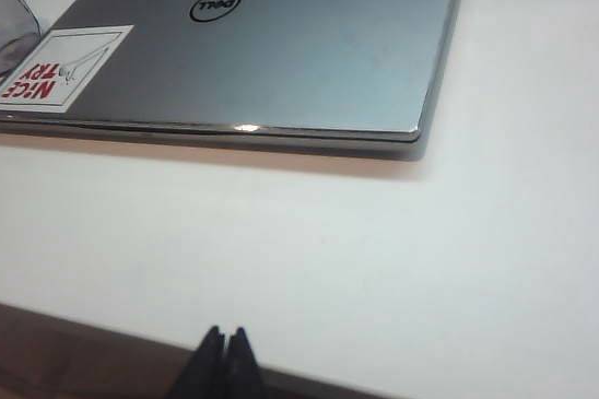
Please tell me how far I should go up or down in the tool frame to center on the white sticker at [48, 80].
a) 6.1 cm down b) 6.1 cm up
a

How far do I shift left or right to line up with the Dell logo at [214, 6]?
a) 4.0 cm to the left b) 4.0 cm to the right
a

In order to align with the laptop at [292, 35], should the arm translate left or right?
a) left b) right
b

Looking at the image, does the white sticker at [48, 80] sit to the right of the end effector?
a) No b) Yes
a

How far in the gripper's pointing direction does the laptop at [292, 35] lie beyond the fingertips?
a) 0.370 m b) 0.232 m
b

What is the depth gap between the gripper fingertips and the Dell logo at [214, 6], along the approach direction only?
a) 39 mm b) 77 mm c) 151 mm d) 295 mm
d

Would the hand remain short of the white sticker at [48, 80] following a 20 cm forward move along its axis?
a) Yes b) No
a

